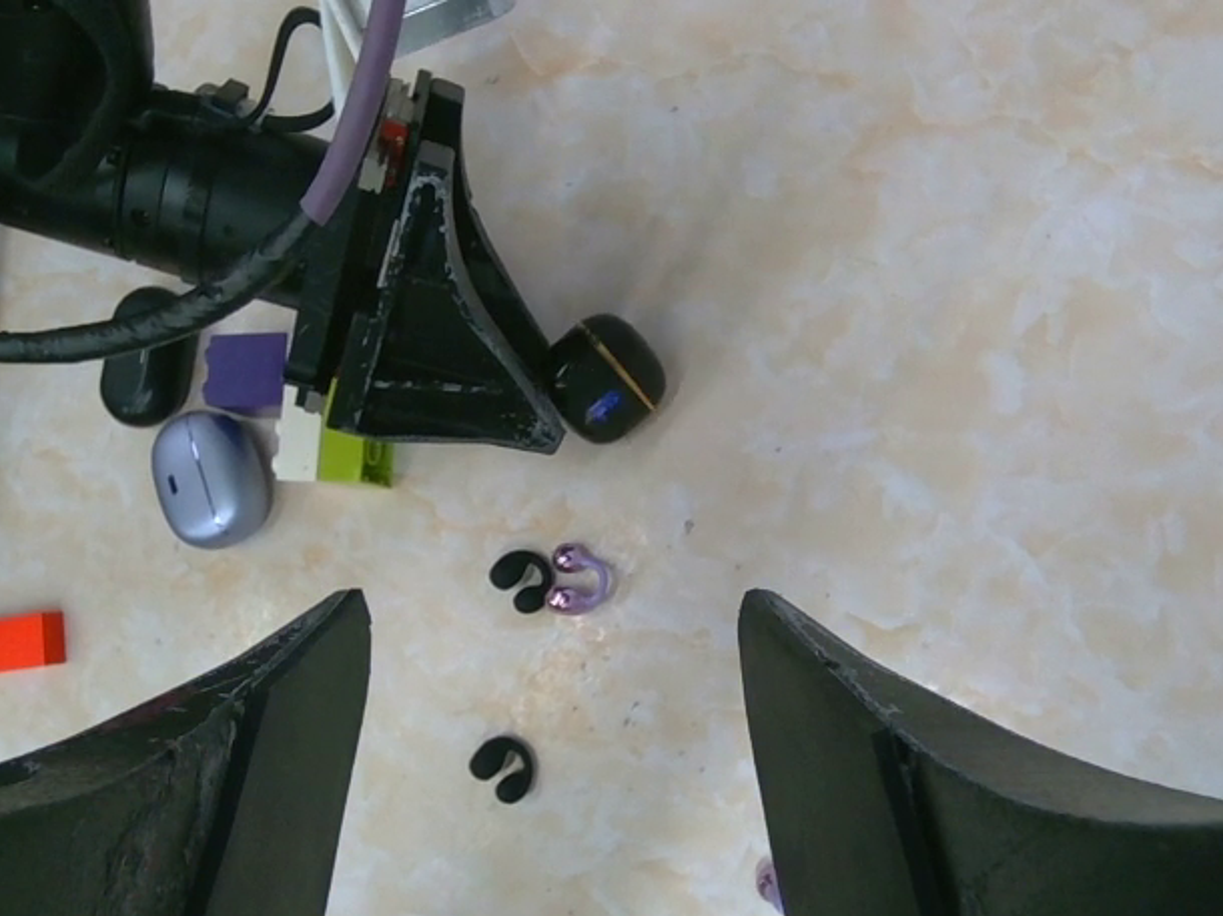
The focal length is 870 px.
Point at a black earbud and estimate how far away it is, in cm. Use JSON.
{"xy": [504, 750], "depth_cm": 35.8}
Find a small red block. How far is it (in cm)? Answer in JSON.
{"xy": [7, 642], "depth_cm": 41.0}
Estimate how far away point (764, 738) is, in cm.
13.0
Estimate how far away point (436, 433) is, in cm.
32.1
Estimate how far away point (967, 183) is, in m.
0.344
